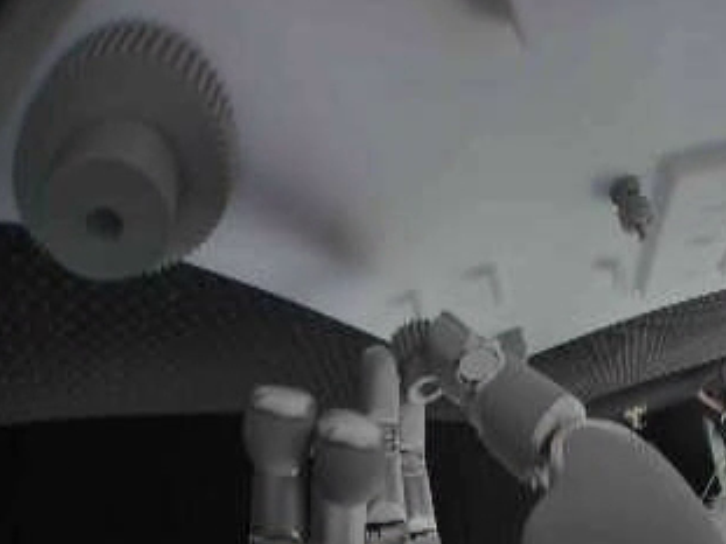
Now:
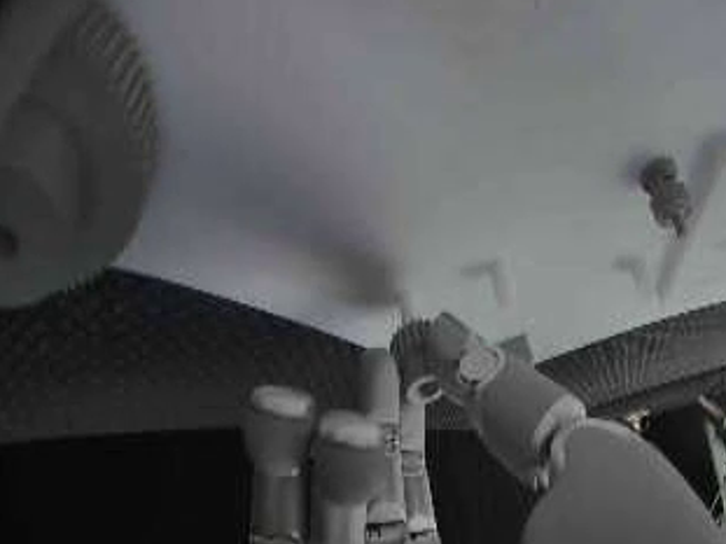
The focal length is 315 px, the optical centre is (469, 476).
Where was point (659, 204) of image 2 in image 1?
[625, 214]
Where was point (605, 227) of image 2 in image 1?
[583, 234]
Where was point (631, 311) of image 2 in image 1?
[616, 306]
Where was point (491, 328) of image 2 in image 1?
[488, 323]
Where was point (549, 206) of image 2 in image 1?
[533, 219]
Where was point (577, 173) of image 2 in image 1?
[555, 192]
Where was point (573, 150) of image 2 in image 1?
[550, 175]
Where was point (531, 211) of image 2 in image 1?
[518, 223]
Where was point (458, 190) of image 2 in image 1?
[458, 209]
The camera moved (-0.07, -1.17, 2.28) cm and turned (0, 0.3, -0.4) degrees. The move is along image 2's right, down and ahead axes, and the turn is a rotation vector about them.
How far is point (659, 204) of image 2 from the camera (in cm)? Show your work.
Same point in image 1: (625, 214)
Lens distortion: too large to triangulate
Estimated depth ≈ 7.8 cm
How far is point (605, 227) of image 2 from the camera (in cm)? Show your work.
Same point in image 1: (583, 234)
Lens distortion: too large to triangulate
Estimated depth ≈ 10.6 cm
